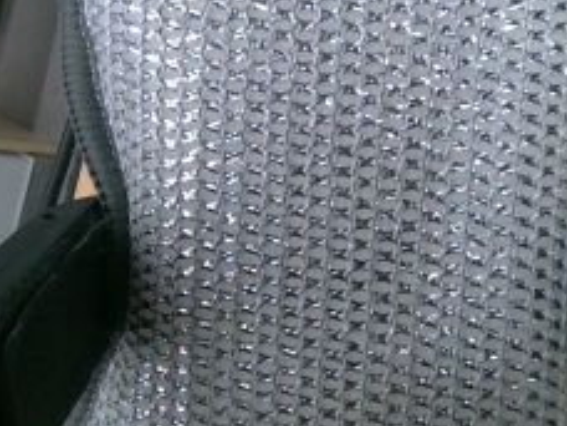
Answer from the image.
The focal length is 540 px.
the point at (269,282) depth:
3.2 inches
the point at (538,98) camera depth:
3.1 inches
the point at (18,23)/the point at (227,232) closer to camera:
The point at (227,232)
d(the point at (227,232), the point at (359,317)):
0.9 inches
